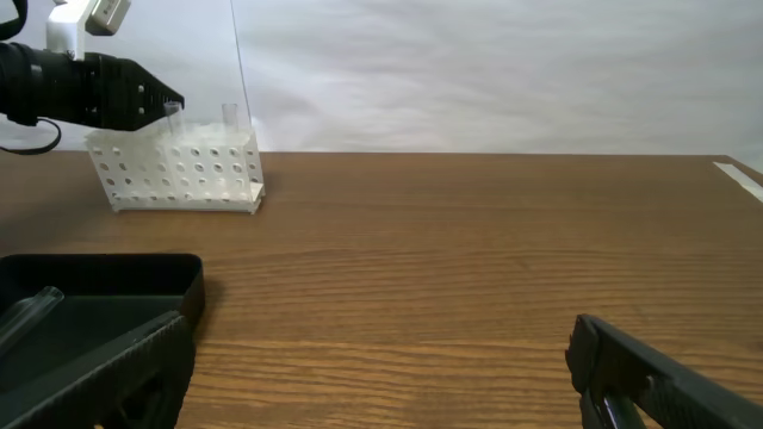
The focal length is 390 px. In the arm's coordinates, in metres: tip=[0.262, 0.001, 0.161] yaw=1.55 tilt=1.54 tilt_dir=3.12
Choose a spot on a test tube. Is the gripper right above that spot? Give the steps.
Test tube: pixel (173, 107)
Where the gripper would land: below the picture
Offset right in the picture ≈ -0.234 m
Offset up in the picture ≈ 0.358 m
Picture right, in the arm's axes = (cos(yaw), sin(yaw)) = (cos(1.55), sin(1.55)) = (0.021, 1.000)
Picture up, in the arm's axes = (-sin(yaw), cos(yaw)) = (-1.000, 0.021)
Move = offset right * picture right + offset up * picture up = -0.234 * (0.021, 1.000) + 0.358 * (-1.000, 0.021) = (-0.363, -0.226) m
Target = tip + move = (0.262, 0.001) + (-0.363, -0.226) = (-0.101, -0.225) m
Length of the move = sqrt((-0.363)^2 + (-0.226)^2) = 0.428 m
Lined up (within 0.02 m)? 0.428 >= 0.02, so no
